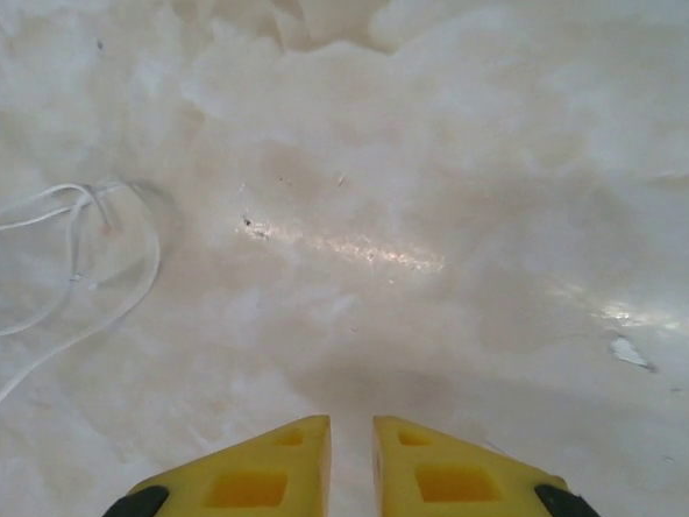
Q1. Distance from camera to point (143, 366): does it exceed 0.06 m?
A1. Yes

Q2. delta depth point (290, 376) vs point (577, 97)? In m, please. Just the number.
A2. 0.022

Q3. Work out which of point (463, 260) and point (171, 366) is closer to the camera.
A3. point (463, 260)

